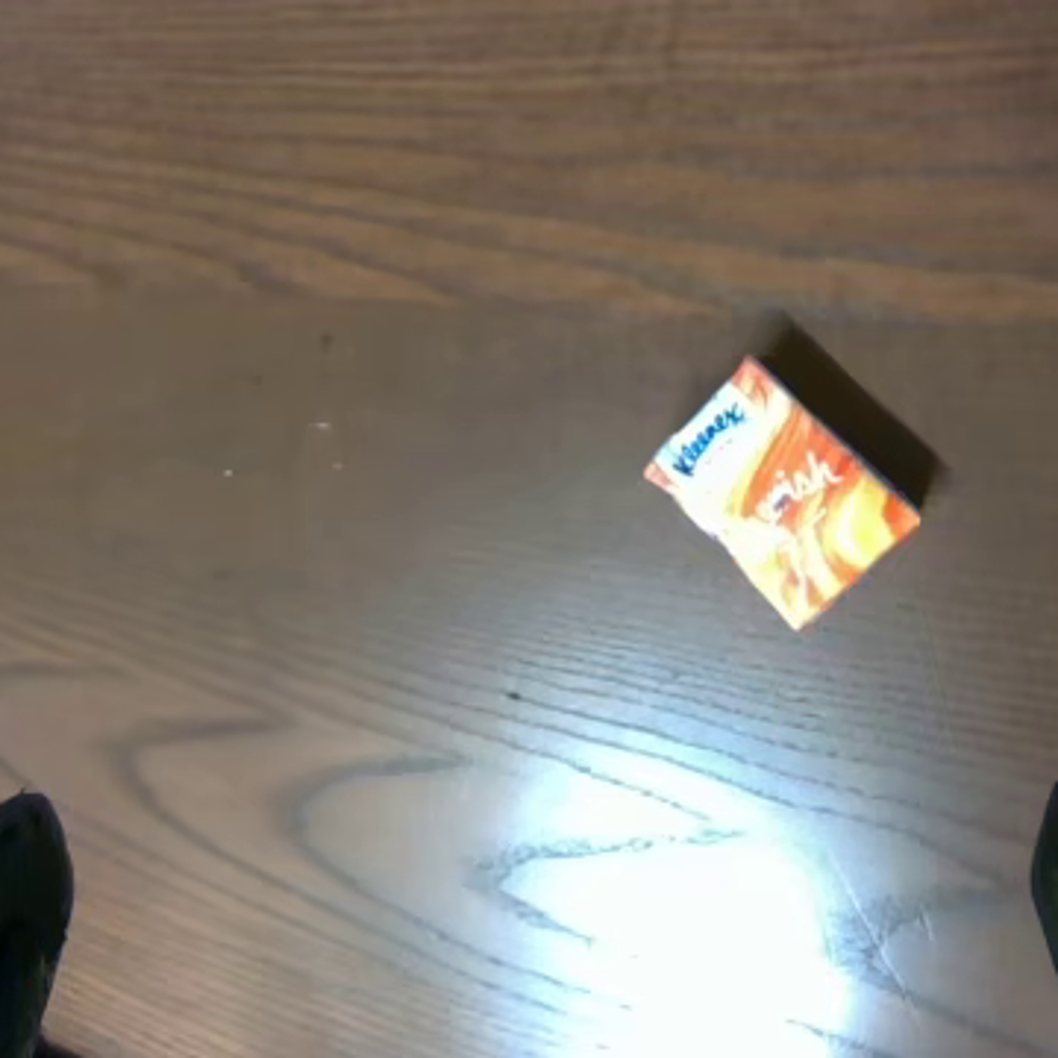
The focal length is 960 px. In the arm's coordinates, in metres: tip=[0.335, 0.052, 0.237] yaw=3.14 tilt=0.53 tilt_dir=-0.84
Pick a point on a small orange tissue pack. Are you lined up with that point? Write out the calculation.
Small orange tissue pack: at (786, 492)
Going straight down, the gripper lands at: (794, 608)
Error right in the image ≈ -0.003 m
Error up in the image ≈ 0.036 m
Image right, in the arm's axes = (cos(yaw), sin(yaw)) = (cos(3.14), sin(3.14)) = (-1.000, 0.002)
Image up, in the arm's axes = (-sin(yaw), cos(yaw)) = (-0.002, -1.000)
Move = error right × image right + error up × image up = -0.003 × (-1.000, 0.002) + 0.036 × (-0.002, -1.000) = (0.003, -0.036) m
Goal = tip + move = (0.335, 0.052) + (0.003, -0.036) = (0.338, 0.016) m
Length of the move = √(0.003² + (-0.036)²) = 0.036 m
Lined up (within 0.02 m)? 0.036 ≥ 0.02, so no
